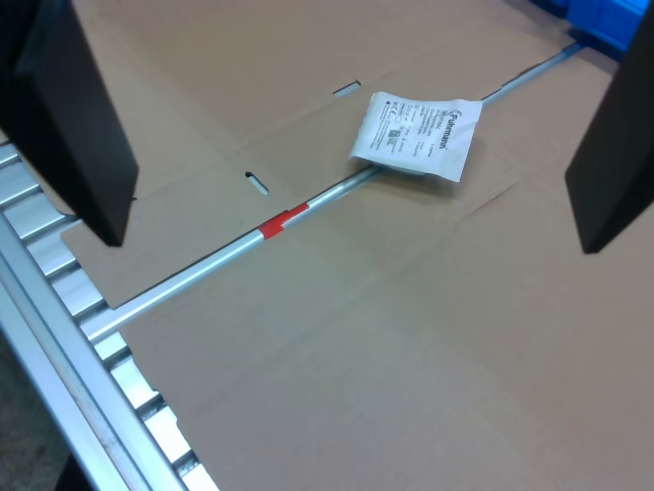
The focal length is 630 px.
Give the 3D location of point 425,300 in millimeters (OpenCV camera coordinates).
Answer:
(62, 37, 410)

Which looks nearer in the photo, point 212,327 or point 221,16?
point 212,327

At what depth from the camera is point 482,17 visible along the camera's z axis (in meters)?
0.60

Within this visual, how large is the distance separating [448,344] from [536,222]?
0.12m

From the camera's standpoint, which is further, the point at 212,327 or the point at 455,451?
the point at 212,327

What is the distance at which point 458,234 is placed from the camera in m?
0.44

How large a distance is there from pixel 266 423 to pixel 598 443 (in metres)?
0.18

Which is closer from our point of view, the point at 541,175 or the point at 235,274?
the point at 235,274

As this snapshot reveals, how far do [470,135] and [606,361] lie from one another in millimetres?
178

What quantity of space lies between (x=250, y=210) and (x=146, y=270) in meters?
0.08

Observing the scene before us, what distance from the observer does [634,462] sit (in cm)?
34.8

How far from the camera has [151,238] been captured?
43.7cm

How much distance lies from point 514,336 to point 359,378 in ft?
0.34

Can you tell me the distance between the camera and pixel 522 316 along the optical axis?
404 millimetres

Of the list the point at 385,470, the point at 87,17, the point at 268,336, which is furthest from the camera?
the point at 87,17

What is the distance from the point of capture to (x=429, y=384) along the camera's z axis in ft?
1.23

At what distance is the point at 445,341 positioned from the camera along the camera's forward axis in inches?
15.43

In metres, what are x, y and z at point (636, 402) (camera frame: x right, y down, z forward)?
(0.178, 0.092, 0.370)

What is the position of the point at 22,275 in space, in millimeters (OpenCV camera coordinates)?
(-200, 21, 416)

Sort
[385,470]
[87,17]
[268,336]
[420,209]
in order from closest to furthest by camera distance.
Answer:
[385,470]
[268,336]
[420,209]
[87,17]

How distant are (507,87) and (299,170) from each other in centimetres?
20.2

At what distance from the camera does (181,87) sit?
53.7 centimetres

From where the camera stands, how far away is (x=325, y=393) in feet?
1.21
